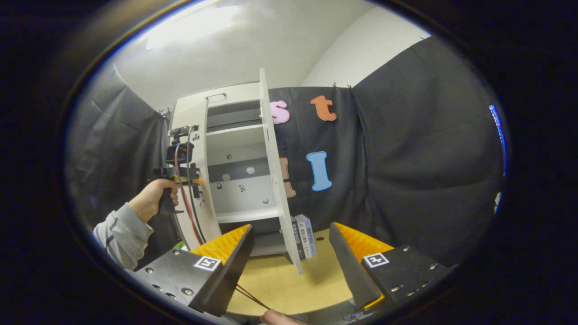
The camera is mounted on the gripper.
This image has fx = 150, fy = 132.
Which of the two, the spot at pixel x=315, y=187 or the white shoe cabinet seen at x=235, y=180, is further from the camera? Use a full sentence.
=> Checking the spot at pixel x=315, y=187 against the white shoe cabinet seen at x=235, y=180, the farther from the camera turns out to be the spot at pixel x=315, y=187.
Which of the two, the spot at pixel x=393, y=221 or the spot at pixel x=201, y=248, is further from the camera? Use a full sentence.
=> Checking the spot at pixel x=393, y=221 against the spot at pixel x=201, y=248, the farther from the camera turns out to be the spot at pixel x=393, y=221.
Which of the two, the spot at pixel x=264, y=216 or the spot at pixel x=269, y=238, is further from the camera? Use a full sentence.
=> Checking the spot at pixel x=264, y=216 against the spot at pixel x=269, y=238, the farther from the camera turns out to be the spot at pixel x=269, y=238.
Which of the two, the spot at pixel x=373, y=147 or the spot at pixel x=215, y=195, is further from the camera? Use a full sentence.
=> Checking the spot at pixel x=373, y=147 against the spot at pixel x=215, y=195, the farther from the camera turns out to be the spot at pixel x=373, y=147.
I'm wondering how far the white shoe cabinet seen at x=235, y=180 is from the spot at pixel x=201, y=248. Use a full sentence.
=> A string stretched from the spot at pixel x=201, y=248 to the white shoe cabinet seen at x=235, y=180 would measure 0.811 m.
Estimate how far the spot at pixel x=269, y=238 lies from the spot at pixel x=315, y=187 in the physical scene. Use a full sentence.
=> The distance of the spot at pixel x=315, y=187 from the spot at pixel x=269, y=238 is about 0.506 m.
